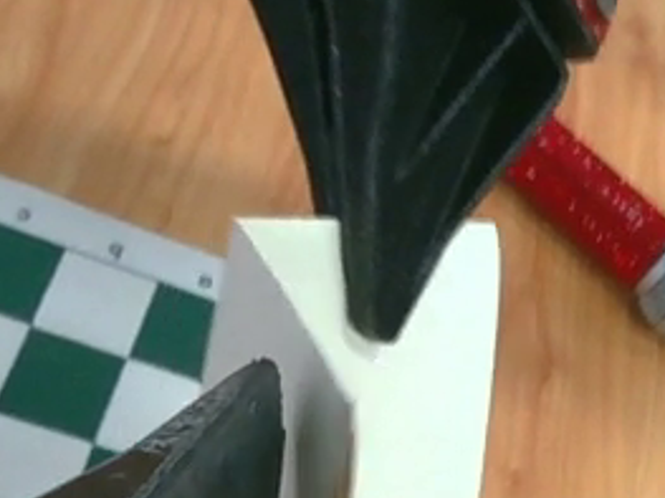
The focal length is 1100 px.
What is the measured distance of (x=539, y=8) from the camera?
0.247 metres

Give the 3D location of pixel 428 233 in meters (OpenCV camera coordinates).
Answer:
(0.023, -0.004, 0.251)

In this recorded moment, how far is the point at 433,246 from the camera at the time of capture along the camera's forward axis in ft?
0.827

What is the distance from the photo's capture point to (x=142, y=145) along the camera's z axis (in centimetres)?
49.0

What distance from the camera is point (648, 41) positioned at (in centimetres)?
64.6

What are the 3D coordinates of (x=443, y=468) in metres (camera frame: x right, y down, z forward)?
(0.029, 0.056, 0.276)

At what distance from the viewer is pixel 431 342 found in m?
0.266

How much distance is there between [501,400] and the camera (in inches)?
18.93

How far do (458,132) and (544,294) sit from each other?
0.281m

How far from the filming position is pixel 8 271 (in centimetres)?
43.9

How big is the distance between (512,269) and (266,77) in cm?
14.9

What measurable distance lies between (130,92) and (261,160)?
64 mm

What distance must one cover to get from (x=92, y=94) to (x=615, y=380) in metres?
0.270

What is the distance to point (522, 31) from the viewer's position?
9.83 inches

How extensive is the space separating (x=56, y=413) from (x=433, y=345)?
19.7 centimetres

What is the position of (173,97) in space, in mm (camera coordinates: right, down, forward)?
(-69, -68, 508)

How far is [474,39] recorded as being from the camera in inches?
9.75
